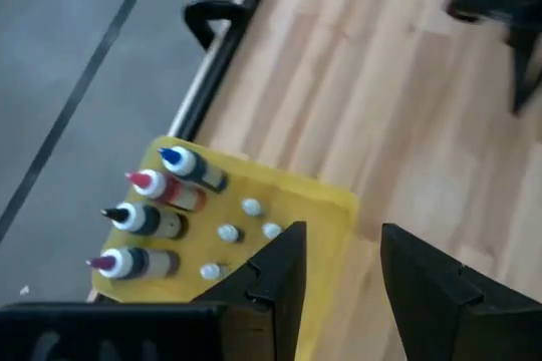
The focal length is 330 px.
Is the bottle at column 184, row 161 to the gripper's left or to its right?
left
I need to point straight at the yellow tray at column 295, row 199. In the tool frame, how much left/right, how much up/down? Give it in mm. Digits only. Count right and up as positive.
[-41, -101]
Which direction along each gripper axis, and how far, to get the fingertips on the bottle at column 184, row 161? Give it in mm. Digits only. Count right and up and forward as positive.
[-149, -37, 221]
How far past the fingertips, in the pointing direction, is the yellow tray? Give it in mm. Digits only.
276
